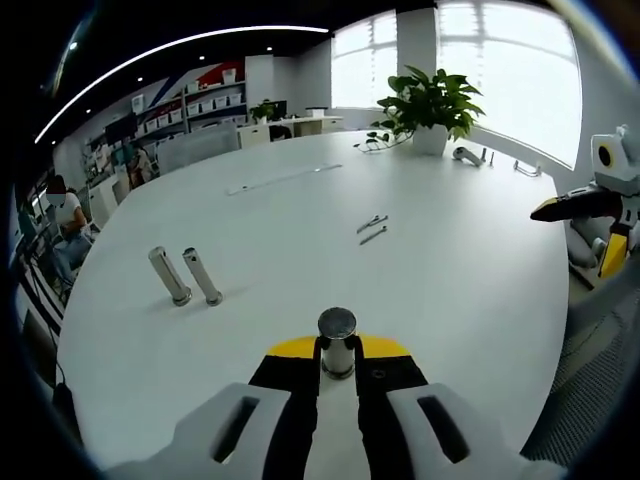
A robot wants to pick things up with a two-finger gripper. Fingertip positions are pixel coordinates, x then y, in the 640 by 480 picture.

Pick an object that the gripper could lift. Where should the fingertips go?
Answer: [[186, 286], [216, 268]]

